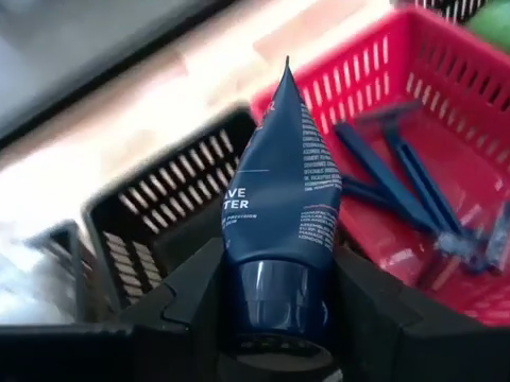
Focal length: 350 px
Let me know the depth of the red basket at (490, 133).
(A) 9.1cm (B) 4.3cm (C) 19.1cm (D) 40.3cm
C
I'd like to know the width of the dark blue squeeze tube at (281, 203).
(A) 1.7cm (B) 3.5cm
B
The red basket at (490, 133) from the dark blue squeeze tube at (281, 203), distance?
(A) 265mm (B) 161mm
B
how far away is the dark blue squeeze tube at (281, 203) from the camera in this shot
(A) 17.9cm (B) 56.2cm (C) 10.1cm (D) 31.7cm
C
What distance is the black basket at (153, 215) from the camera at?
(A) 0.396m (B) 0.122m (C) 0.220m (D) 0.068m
C
